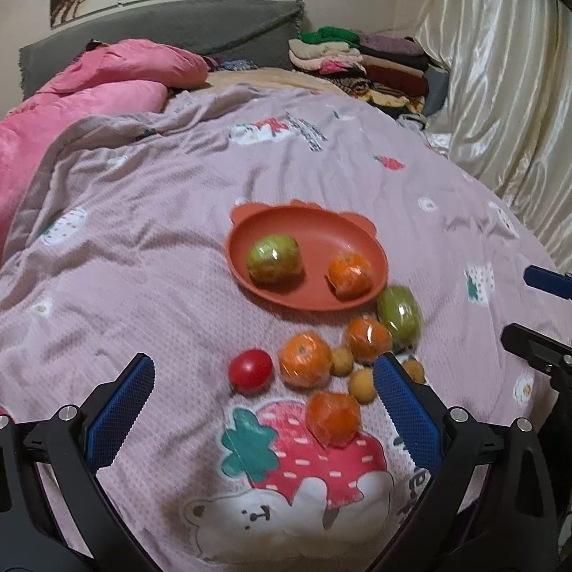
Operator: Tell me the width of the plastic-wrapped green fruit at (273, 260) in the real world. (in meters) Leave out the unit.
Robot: 0.048
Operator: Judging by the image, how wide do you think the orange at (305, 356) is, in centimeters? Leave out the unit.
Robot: 3.7
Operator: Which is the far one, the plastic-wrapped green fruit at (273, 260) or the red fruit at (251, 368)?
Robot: plastic-wrapped green fruit
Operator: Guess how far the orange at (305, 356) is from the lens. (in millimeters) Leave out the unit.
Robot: 179
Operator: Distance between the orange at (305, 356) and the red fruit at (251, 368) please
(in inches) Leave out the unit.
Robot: 1.5
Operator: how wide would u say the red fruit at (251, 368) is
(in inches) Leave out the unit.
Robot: 1.3
